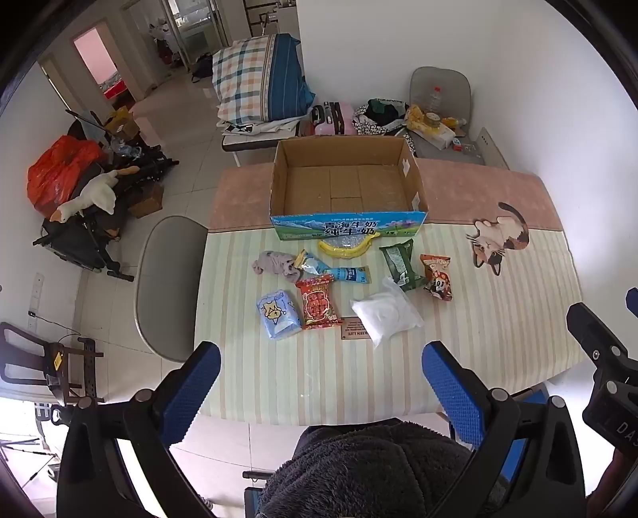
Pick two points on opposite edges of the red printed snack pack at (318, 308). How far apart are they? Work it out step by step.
True size ≈ 10.8 cm
Edge pixels: (313, 277), (322, 327)
Size in the image = √((322 − 313)² + (327 − 277)²) = 51 px
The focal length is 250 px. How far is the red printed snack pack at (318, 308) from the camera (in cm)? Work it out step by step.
Distance = focal length × true size / size in the image = 250 × 10.8 / 51 = 52.9 cm
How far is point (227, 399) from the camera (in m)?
0.470
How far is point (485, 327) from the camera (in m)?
0.497
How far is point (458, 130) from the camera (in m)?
1.103
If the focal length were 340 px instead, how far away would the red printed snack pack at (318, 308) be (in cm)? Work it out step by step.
Distance = focal length × true size / size in the image = 340 × 10.8 / 51 = 72.0 cm
